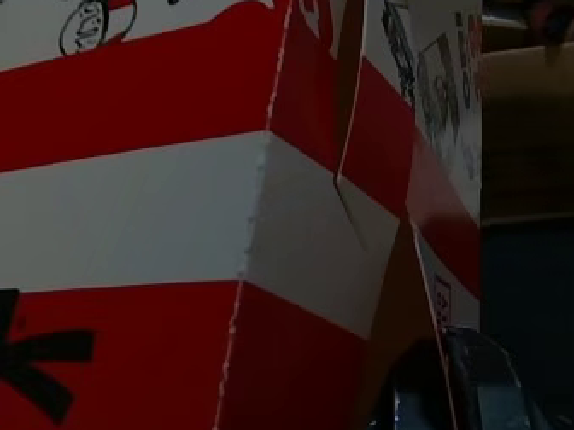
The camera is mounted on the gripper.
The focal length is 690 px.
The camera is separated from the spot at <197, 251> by 3.1 inches.
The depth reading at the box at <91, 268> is 3.5 inches.
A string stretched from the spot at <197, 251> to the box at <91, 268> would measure 0.7 inches.
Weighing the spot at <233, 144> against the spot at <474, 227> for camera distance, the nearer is the spot at <233, 144>.
